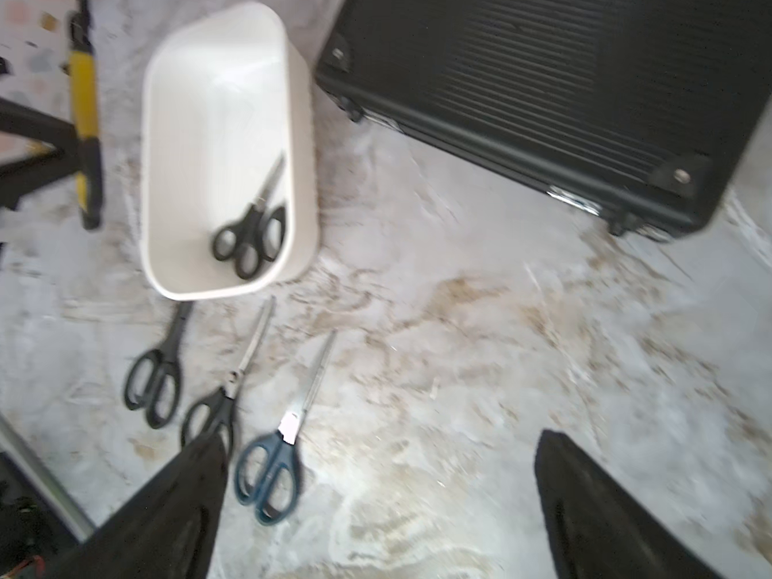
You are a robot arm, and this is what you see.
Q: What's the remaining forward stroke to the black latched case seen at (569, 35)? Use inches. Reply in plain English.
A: The gripper's remaining advance to be level with the black latched case seen at (569, 35) is 8.6 inches.
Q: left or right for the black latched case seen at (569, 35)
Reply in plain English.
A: Aligning the TCP with the black latched case seen at (569, 35) requires a shift to the right.
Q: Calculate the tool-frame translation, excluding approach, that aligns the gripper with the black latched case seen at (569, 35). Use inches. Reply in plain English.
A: In the gripper's own frame, pointing the fingers straight at the black latched case seen at (569, 35) calls for a shift of 4.7 inches right and 3.3 inches up.
